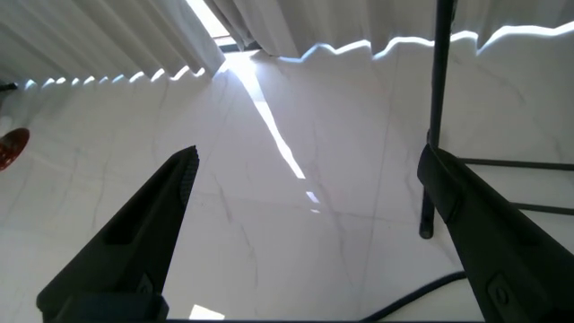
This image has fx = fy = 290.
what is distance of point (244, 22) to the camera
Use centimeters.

Close to 150.6 centimeters.

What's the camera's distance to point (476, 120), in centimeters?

That's 105.2 centimeters.

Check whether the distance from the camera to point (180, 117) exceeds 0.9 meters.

Yes

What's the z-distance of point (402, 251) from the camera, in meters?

I'd say 0.936 meters.

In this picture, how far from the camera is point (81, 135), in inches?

Its depth is about 75.1 inches.

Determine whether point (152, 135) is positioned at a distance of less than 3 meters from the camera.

Yes

